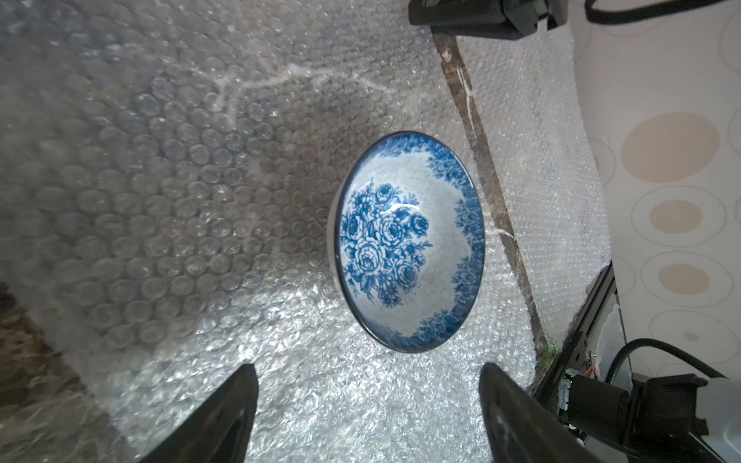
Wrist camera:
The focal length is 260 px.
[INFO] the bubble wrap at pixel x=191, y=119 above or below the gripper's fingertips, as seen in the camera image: above
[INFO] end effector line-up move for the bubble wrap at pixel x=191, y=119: left 0.09 m, then up 0.08 m
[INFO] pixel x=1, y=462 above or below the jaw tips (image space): below
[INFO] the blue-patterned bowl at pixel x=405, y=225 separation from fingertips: 0.12 m
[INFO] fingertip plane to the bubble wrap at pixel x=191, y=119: 0.09 m
